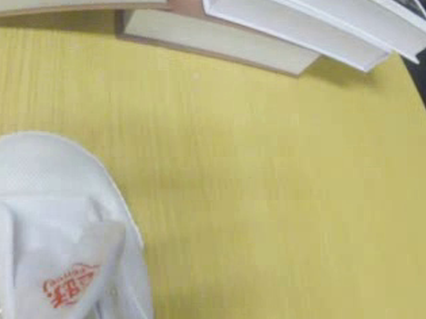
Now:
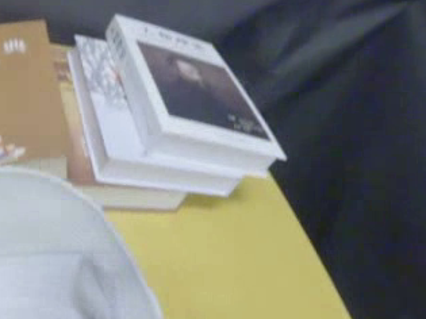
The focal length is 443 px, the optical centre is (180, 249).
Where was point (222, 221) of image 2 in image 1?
[351, 105]
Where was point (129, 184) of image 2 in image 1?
[247, 26]
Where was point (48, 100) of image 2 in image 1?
out of view
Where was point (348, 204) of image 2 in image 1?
out of view
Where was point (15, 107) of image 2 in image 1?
out of view
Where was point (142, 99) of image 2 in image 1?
out of view
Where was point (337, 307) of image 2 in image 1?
out of view
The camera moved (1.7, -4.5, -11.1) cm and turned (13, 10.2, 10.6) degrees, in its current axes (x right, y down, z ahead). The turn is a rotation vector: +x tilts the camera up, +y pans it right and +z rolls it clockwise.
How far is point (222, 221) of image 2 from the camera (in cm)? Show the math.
Same point in image 1: (351, 105)
Lens distortion: too large to triangulate
Depth by eye ≈ 54.6 cm
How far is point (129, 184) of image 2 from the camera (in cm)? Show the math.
Same point in image 1: (247, 26)
Lens distortion: too large to triangulate
Depth by eye ≈ 45.1 cm
